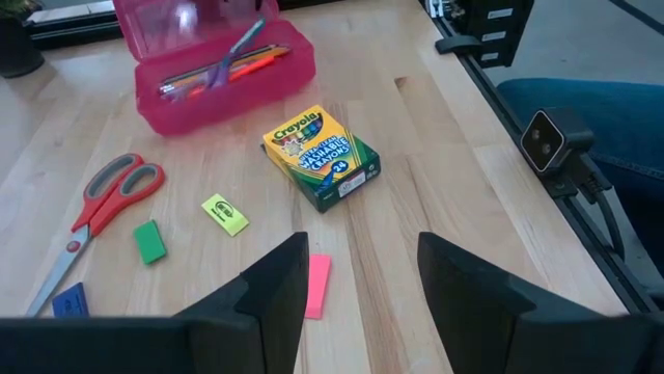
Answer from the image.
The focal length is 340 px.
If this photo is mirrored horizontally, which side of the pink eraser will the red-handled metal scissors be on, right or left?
right
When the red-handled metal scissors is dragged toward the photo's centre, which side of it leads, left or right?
right
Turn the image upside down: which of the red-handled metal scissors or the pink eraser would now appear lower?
the red-handled metal scissors
